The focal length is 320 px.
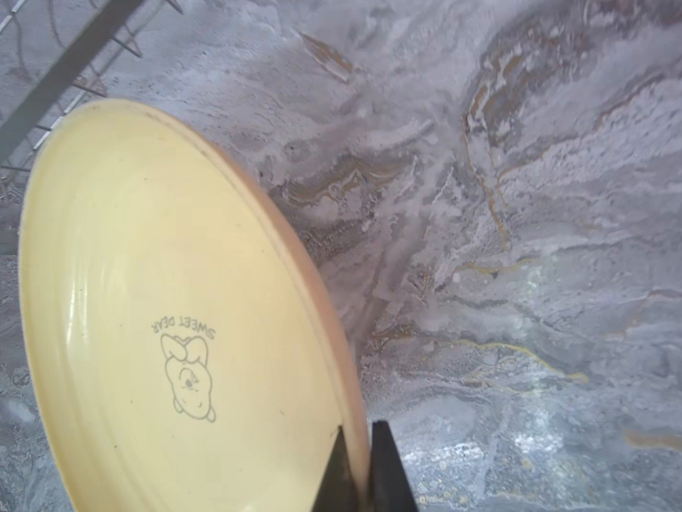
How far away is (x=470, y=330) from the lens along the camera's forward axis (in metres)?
0.183

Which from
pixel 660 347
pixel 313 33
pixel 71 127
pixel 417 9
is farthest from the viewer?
pixel 313 33

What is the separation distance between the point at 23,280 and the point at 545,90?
0.948ft

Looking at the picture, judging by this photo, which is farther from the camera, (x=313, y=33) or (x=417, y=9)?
(x=313, y=33)

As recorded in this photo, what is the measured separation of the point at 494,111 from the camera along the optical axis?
18.5cm

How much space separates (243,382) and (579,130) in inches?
8.22

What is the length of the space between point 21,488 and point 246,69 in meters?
0.371

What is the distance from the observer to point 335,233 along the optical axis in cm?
21.2

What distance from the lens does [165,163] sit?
127 millimetres

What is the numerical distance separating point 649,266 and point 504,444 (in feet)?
0.387

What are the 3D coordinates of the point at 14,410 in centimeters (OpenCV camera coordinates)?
(-27.8, 12.4, 29.3)

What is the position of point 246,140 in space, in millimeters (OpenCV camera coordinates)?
(-67, -78, 236)

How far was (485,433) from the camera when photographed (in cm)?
17.8

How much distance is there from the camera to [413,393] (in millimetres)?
191

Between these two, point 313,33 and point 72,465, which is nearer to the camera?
point 72,465

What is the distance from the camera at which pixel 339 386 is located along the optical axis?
7.2 centimetres

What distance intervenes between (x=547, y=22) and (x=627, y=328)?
166 millimetres

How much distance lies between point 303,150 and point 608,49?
0.185 m

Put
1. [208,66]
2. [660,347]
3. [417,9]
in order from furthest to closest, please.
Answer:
[208,66]
[417,9]
[660,347]

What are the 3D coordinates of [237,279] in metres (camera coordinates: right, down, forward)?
(-0.038, 0.008, 0.122)

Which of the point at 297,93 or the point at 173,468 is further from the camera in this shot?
the point at 297,93

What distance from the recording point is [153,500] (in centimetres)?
16.9

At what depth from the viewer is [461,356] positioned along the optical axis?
7.24 inches
